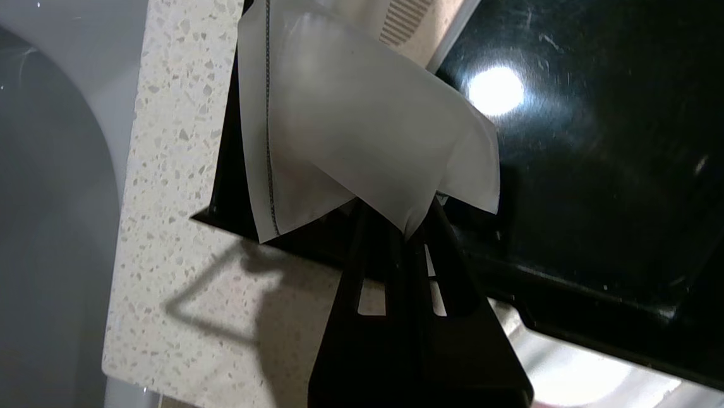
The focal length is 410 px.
Query: Does the spot at 666,290 sit beyond the 9 centimetres mark from the camera? Return a boolean.
Result: true
Query: Which has more distance from the camera: the open black box at 622,134 or the spot at 58,193?
Result: the spot at 58,193
Query: Compute the norm of the vector from the spot at 666,290 to the open black box at 622,134. No need to be exact. Say it as you would aloud.
Result: seven centimetres
Query: At what distance from the camera does the spot at 503,171 appear? No need to be exact. Say it as you would aloud.
Result: eighteen centimetres
Query: From the spot at 582,285, how far is the spot at 659,36? No need to be exact. Say it as you would aloud.
Result: eleven centimetres
Query: How much more remote from the camera is the spot at 585,359 than the spot at 659,36? No need to be exact. Say it as you would aloud.
Result: four centimetres
Query: How far does the spot at 582,285 lie from the point of view of this shot? No need to be exact. Say it as you would aloud.
Result: nineteen centimetres
Query: How far back from the lens is the spot at 402,30? No need to be exact. Say it as you would aloud.
Result: seventeen centimetres
